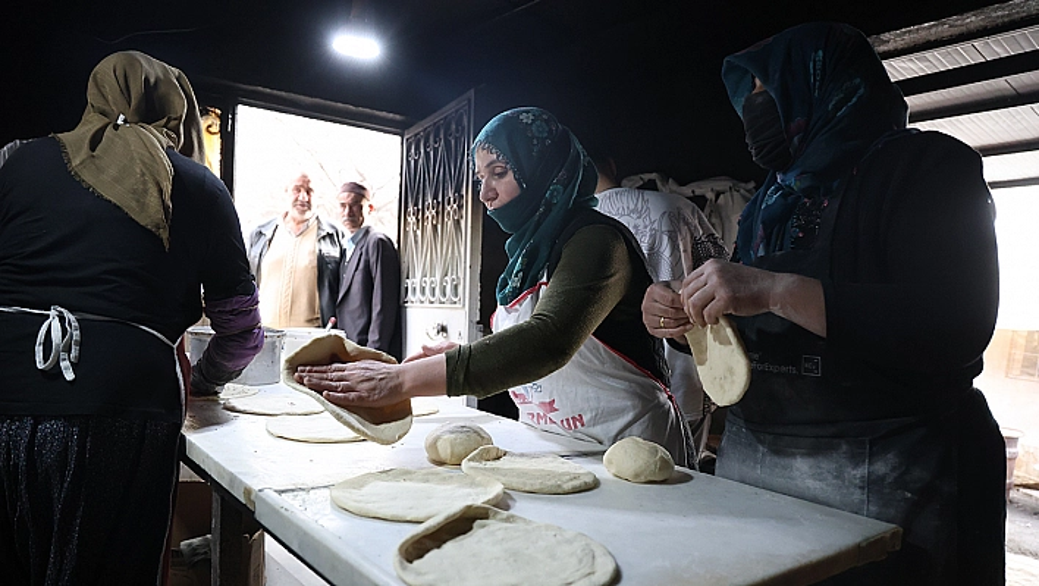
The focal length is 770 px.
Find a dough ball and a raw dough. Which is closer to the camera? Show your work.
Dough ball: at (639, 460), depth ≈ 135.6 cm
Raw dough: at (413, 494), depth ≈ 122.0 cm
Depths: 122.0 < 135.6
Answer: raw dough
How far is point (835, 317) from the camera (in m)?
1.148
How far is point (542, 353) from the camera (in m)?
1.482
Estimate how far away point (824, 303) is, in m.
1.155
